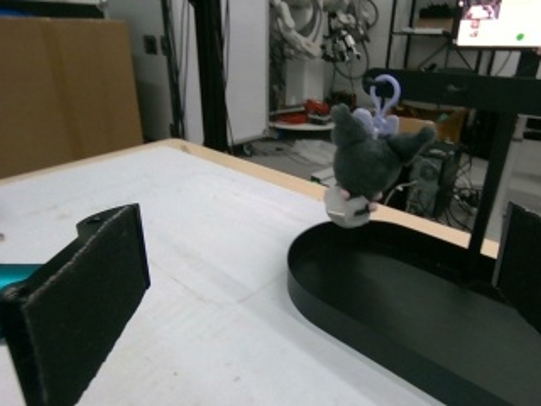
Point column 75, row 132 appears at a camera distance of 188.9cm.
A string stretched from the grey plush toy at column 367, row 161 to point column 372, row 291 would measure 12.1cm.
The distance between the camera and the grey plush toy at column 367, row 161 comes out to 33.4cm.
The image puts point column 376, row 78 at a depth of 32.2cm.
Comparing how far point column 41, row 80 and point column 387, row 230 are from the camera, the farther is point column 41, row 80.
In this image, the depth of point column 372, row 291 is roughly 34.1cm.
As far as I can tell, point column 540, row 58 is 136.8cm from the camera.
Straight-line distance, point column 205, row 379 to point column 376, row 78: 28.0cm.
